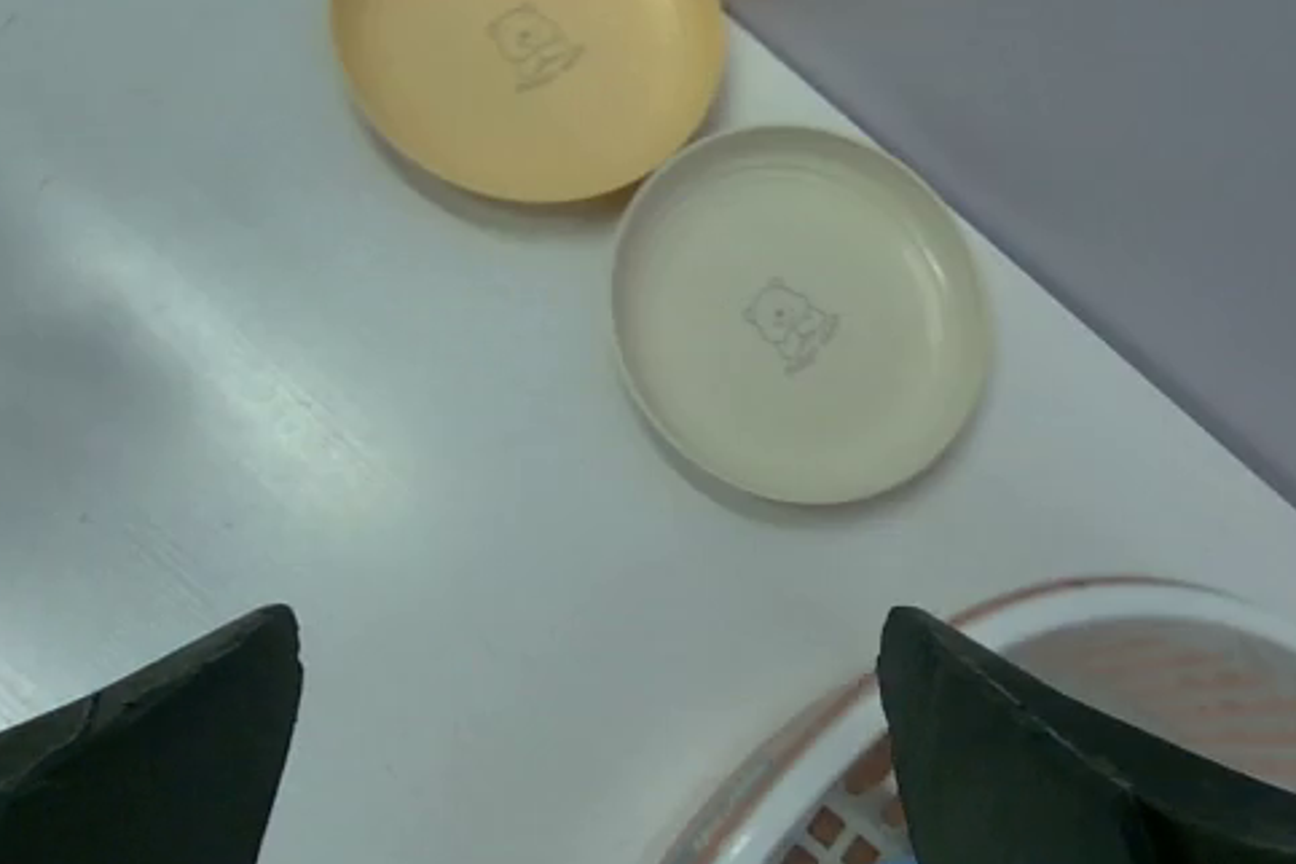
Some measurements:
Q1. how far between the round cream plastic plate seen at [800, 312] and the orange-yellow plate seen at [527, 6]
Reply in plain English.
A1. The estimated distance from the orange-yellow plate seen at [527, 6] to the round cream plastic plate seen at [800, 312] is 21.0 centimeters.

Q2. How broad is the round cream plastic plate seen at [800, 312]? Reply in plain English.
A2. Measured across, the round cream plastic plate seen at [800, 312] comes to 19.2 centimeters.

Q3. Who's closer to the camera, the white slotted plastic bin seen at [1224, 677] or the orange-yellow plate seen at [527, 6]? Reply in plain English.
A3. In the depth comparison of the white slotted plastic bin seen at [1224, 677] and the orange-yellow plate seen at [527, 6], the closer one is the white slotted plastic bin.

